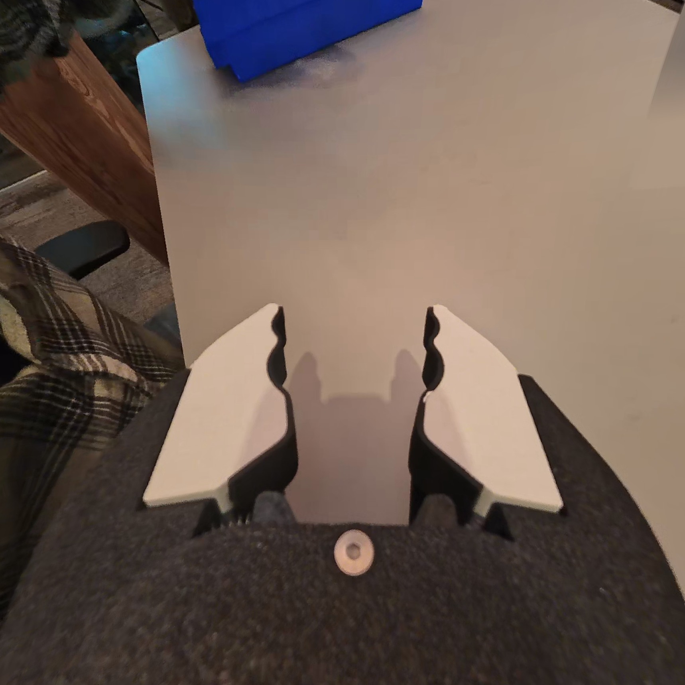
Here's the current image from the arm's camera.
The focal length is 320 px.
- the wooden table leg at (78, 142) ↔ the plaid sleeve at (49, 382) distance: 63.7 cm
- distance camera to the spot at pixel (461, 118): 31.3 cm
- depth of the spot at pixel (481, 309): 23.3 cm
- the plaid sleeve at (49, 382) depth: 23.4 cm
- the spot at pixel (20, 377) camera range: 22.2 cm
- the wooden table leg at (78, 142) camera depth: 62.1 cm
